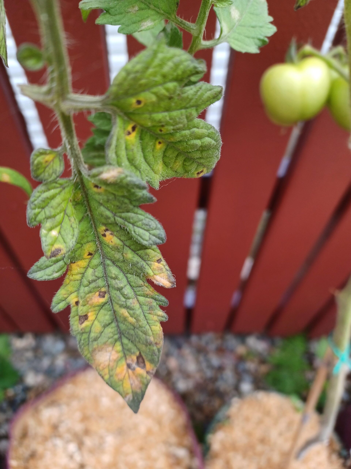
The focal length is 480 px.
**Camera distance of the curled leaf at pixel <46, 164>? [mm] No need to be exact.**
around 172 millimeters

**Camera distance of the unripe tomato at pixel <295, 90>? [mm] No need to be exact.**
around 271 millimeters

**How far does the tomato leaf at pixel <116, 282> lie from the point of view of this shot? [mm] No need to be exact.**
around 178 millimeters

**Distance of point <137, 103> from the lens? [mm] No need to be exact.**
around 161 millimeters

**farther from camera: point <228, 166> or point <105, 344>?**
point <228, 166>

